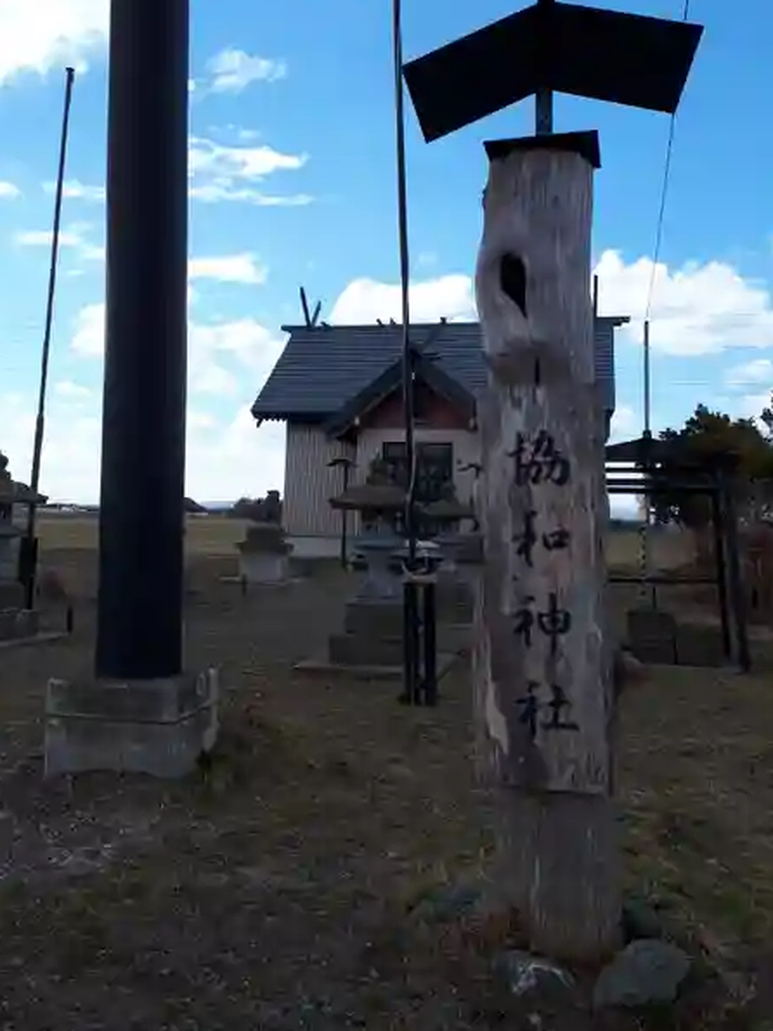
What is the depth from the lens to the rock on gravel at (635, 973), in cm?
319.7
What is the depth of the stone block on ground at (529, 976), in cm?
325.0
